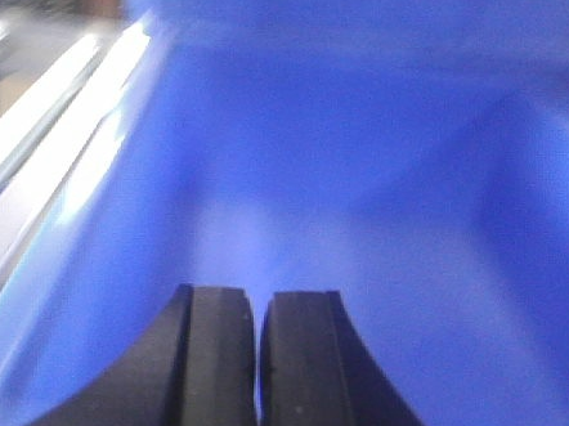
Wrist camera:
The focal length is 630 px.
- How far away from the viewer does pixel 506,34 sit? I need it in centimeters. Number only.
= 61.3
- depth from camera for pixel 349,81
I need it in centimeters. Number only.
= 59.8
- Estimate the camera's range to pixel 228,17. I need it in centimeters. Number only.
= 59.4
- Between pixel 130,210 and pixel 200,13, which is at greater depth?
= pixel 200,13
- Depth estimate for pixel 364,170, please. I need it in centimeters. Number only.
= 63.8
